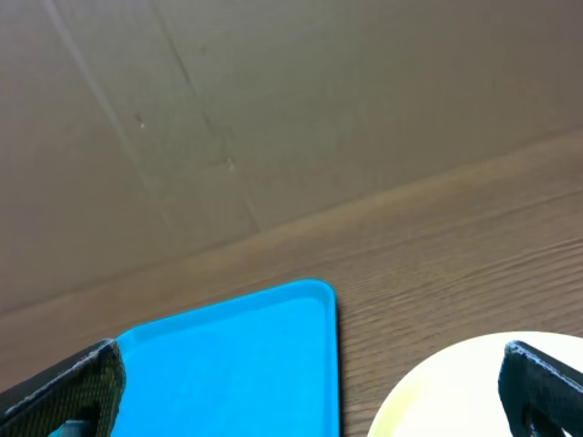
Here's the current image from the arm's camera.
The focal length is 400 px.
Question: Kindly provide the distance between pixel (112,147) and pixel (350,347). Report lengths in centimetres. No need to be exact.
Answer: about 49 cm

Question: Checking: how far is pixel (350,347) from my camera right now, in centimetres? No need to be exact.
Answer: about 35 cm

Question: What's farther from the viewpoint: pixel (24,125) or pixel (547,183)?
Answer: pixel (24,125)

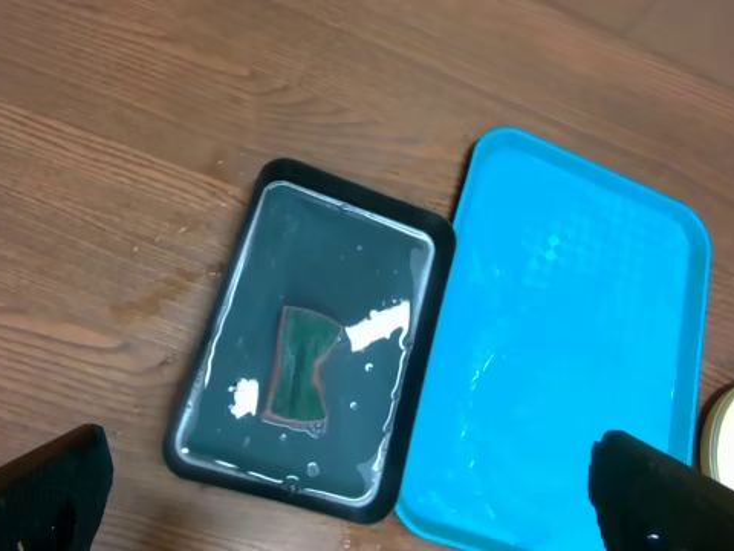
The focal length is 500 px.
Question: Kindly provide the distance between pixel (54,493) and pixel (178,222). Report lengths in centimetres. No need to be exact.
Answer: about 38 cm

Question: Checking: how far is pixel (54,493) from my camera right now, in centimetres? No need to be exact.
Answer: about 8 cm

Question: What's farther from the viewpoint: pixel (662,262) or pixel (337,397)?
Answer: pixel (662,262)

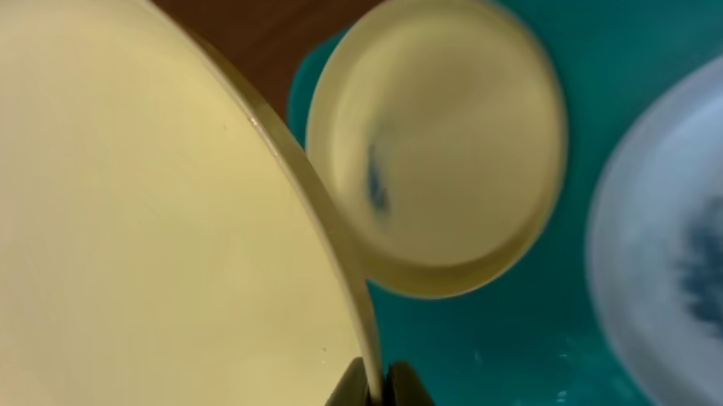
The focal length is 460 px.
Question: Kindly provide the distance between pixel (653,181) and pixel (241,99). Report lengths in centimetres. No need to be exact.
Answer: about 20 cm

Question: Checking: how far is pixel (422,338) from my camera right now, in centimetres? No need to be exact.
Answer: about 31 cm

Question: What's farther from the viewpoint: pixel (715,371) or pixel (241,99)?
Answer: pixel (715,371)

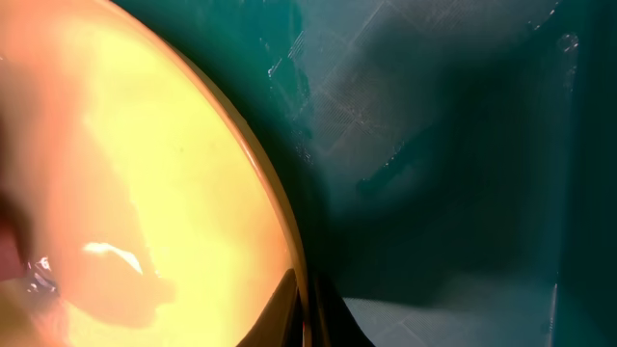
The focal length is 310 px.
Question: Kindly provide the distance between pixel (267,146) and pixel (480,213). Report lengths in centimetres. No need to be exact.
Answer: about 6 cm

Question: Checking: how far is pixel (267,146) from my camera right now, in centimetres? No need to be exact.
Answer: about 9 cm

